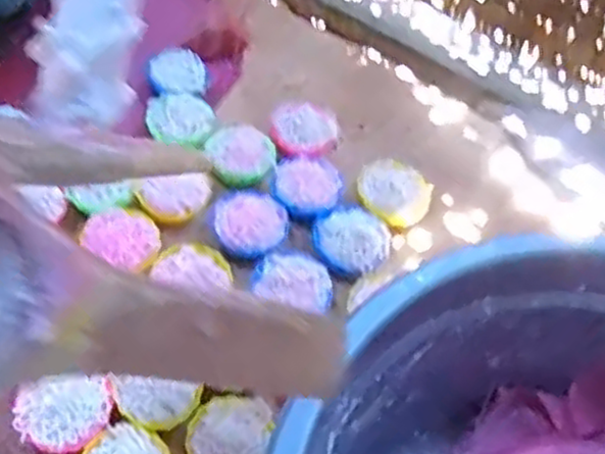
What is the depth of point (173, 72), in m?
0.726
